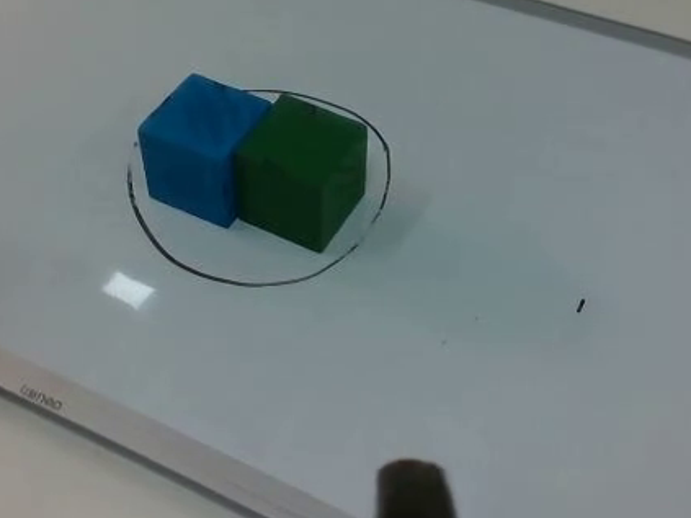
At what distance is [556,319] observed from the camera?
47.9 centimetres

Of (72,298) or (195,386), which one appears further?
(72,298)

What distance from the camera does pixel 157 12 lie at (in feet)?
2.096

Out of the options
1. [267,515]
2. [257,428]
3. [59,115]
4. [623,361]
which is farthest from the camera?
[59,115]

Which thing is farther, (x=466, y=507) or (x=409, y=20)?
(x=409, y=20)

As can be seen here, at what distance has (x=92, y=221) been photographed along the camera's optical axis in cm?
51.6

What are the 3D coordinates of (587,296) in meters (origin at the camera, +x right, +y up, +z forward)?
(0.117, -0.018, 0.488)

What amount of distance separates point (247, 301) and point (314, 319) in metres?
0.035

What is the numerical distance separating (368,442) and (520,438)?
2.58 inches

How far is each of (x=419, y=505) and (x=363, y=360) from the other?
1.172 ft

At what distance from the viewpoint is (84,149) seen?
552 millimetres

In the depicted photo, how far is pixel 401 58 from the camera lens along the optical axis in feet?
2.001

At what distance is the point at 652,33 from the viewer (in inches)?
24.63

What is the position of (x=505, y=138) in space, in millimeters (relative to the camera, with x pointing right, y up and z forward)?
(89, 68, 562)

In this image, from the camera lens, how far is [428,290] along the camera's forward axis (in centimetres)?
48.8

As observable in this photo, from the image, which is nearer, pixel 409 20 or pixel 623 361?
pixel 623 361

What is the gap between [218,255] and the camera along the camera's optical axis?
19.70 inches

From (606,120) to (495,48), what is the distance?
87 millimetres

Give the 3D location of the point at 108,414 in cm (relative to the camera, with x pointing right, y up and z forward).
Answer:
(-10.5, -6.9, 43.9)

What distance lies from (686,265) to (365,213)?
0.530 ft

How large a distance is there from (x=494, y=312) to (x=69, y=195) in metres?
0.232

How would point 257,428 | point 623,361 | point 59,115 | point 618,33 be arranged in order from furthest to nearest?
point 618,33, point 59,115, point 623,361, point 257,428

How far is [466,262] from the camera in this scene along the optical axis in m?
0.501
